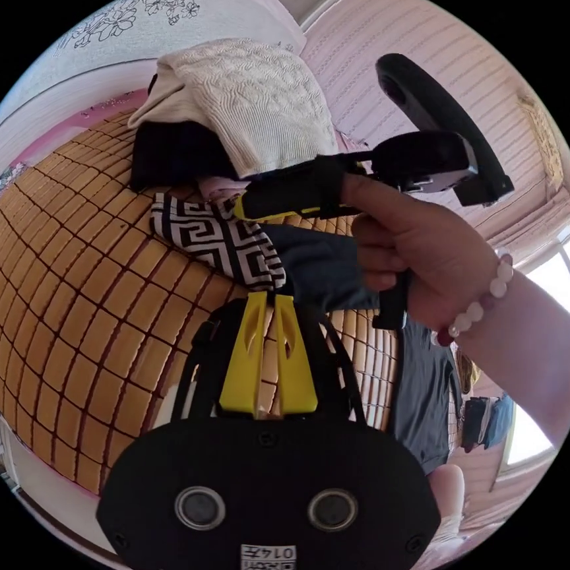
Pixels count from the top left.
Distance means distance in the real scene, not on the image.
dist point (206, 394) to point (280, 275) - 13.8 cm
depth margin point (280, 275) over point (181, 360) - 6.1 cm
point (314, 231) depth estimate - 27.0 cm
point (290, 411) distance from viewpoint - 5.8 cm
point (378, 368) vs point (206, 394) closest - Point (206, 394)
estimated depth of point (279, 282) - 18.3 cm
